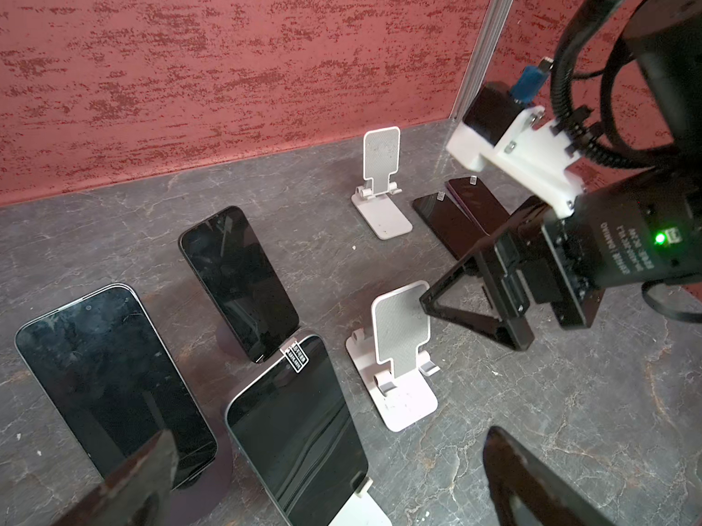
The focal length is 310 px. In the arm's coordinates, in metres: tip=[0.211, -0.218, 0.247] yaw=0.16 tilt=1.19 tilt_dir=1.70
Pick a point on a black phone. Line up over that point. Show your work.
Black phone: at (288, 415)
Going straight down, the gripper lands at: (309, 513)
Error right in the image ≈ -0.016 m
Error up in the image ≈ 0.040 m
Image right, in the arm's axes = (cos(yaw), sin(yaw)) = (cos(0.16), sin(0.16)) = (0.987, 0.159)
Image up, in the arm's axes = (-sin(yaw), cos(yaw)) = (-0.159, 0.987)
Move = error right × image right + error up × image up = -0.016 × (0.987, 0.159) + 0.040 × (-0.159, 0.987) = (-0.022, 0.037) m
Goal = tip + move = (0.211, -0.218) + (-0.022, 0.037) = (0.189, -0.181) m
Distance to move = √((-0.022)² + 0.037²) = 0.043 m
Already lined up (within 0.02 m)? 0.043 ≥ 0.02, so no
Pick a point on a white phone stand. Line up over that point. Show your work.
White phone stand: at (392, 366)
Going straight down, the gripper lands at: (309, 513)
Error right in the image ≈ 0.081 m
Error up in the image ≈ 0.114 m
Image right, in the arm's axes = (cos(yaw), sin(yaw)) = (cos(0.16), sin(0.16)) = (0.987, 0.159)
Image up, in the arm's axes = (-sin(yaw), cos(yaw)) = (-0.159, 0.987)
Move = error right × image right + error up × image up = 0.081 × (0.987, 0.159) + 0.114 × (-0.159, 0.987) = (0.062, 0.125) m
Goal = tip + move = (0.211, -0.218) + (0.062, 0.125) = (0.273, -0.093) m
Distance to move = √(0.062² + 0.125²) = 0.140 m
Already lined up (within 0.02 m)? 0.140 ≥ 0.02, so no
